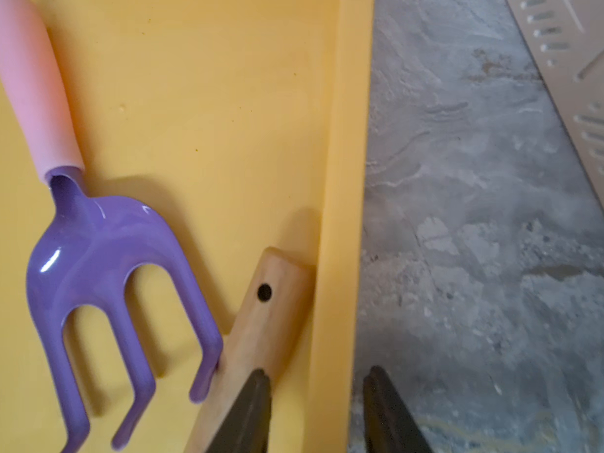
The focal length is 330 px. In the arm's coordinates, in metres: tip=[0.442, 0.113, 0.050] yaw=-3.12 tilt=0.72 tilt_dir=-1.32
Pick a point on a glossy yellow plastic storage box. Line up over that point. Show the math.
Glossy yellow plastic storage box: pixel (207, 13)
Spot straight below the gripper: (322, 387)
Gap right in the picture ~ -0.063 m
Gap up in the picture ~ 0.148 m
Picture right, in the arm's axes = (cos(yaw), sin(yaw)) = (cos(-3.12), sin(-3.12)) = (-1.000, -0.022)
Picture up, in the arm's axes = (-sin(yaw), cos(yaw)) = (0.022, -1.000)
Move = gap right * picture right + gap up * picture up = -0.063 * (-1.000, -0.022) + 0.148 * (0.022, -1.000) = (0.066, -0.147) m
Target = tip + move = (0.442, 0.113) + (0.066, -0.147) = (0.508, -0.034) m
Length of the move = sqrt(0.066**2 + (-0.147)**2) = 0.161 m
Lined up already (within 0.02 m)? 0.161 >= 0.02, so no
